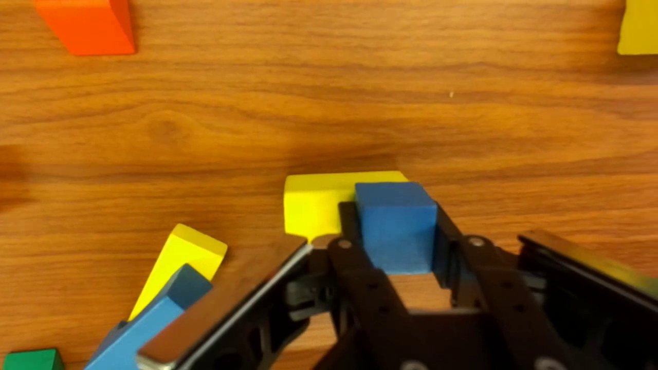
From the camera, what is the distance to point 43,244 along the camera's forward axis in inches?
7.88

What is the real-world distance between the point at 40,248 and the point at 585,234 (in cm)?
29.8

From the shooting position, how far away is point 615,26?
0.18 m

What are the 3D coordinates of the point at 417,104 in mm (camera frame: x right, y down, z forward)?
(43, -41, 186)

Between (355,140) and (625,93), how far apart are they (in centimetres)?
13.6

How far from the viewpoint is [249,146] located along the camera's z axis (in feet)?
0.62

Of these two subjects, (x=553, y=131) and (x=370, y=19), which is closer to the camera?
(x=370, y=19)

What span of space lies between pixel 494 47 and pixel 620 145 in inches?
3.45

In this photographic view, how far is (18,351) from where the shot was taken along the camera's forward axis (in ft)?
0.73

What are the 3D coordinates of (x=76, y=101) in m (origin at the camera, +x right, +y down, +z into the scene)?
(-0.120, -0.040, 0.178)

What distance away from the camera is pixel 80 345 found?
0.22m

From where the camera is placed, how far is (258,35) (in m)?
0.17

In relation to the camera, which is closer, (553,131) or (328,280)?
(328,280)

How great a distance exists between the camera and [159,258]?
19.0cm

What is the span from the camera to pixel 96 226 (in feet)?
0.65

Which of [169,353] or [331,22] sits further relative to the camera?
[331,22]

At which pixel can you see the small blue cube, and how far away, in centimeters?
(397,231), 14.3 centimeters

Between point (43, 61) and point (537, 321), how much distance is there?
0.22m
